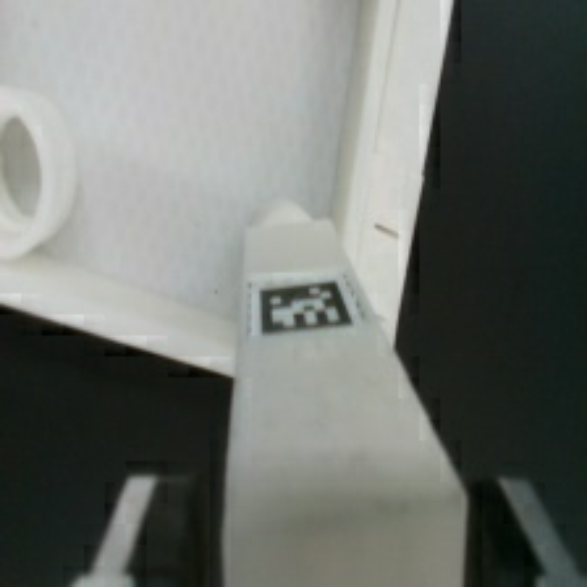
Comparing the point at column 3, row 368 with the point at column 486, row 300, the object at greater depth is the point at column 486, row 300.
Comparing the point at column 546, row 501 with the point at column 250, row 208, the object at greater depth is the point at column 546, row 501.
Along the camera's viewing axis, the point at column 389, row 197 is 6.4 inches out.
The camera depth at the point at column 129, row 108 is 6.6 inches.
The vector from the point at column 486, row 300 to the point at column 61, row 69 has a length of 7.7 inches.
